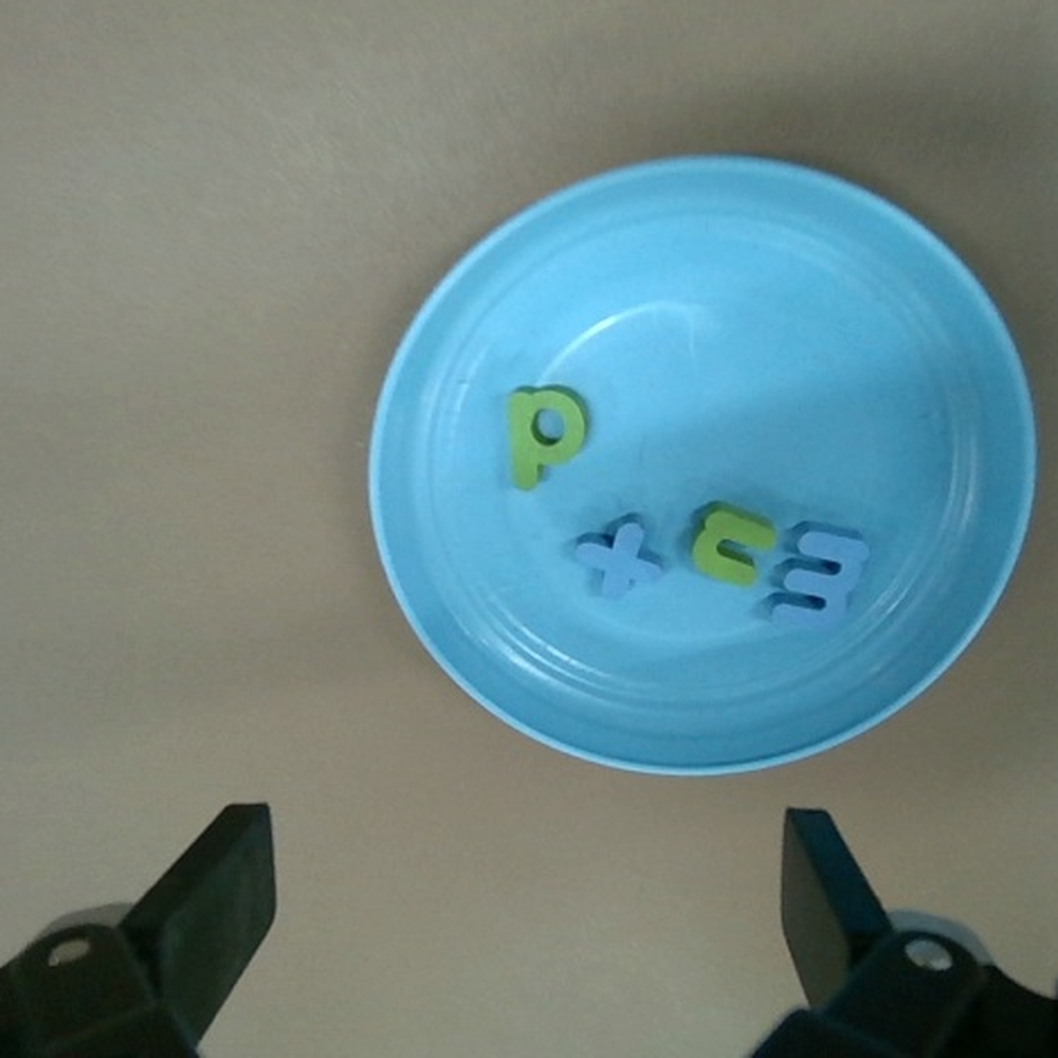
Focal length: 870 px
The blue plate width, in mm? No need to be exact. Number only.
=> 197
